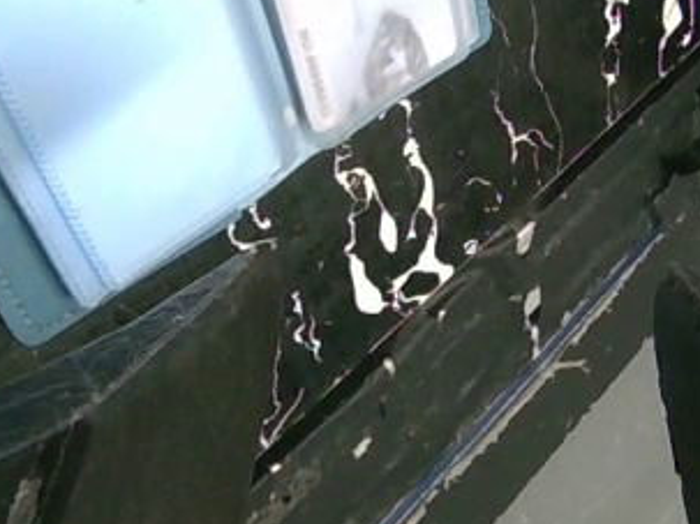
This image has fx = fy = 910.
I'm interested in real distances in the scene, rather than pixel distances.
How distant is the spot at pixel (x=227, y=231) from the spot at pixel (x=322, y=201)?
The direct distance between the spot at pixel (x=322, y=201) and the spot at pixel (x=227, y=231) works out to 1.2 inches.
Looking from the camera, how much further away is the spot at pixel (x=622, y=132) than the spot at pixel (x=220, y=504)?
Compared with the spot at pixel (x=220, y=504), the spot at pixel (x=622, y=132) is farther from the lens by 9.1 inches.
Report the depth value at the spot at pixel (x=606, y=393).
The range from the camera to the spot at pixel (x=606, y=393) is 16.5 inches.
How much distance separates the camera from the spot at pixel (x=227, y=231)?
Measured from the camera, the spot at pixel (x=227, y=231) is 9.6 inches away.
Which is nearest the camera out of the spot at pixel (x=216, y=199) and the spot at pixel (x=322, y=201)?
Looking at the spot at pixel (x=216, y=199) and the spot at pixel (x=322, y=201), what sits nearer the lens is the spot at pixel (x=216, y=199).
Checking: how far is the spot at pixel (x=428, y=137) from my camera right now?
The spot at pixel (x=428, y=137) sits 11.0 inches from the camera.
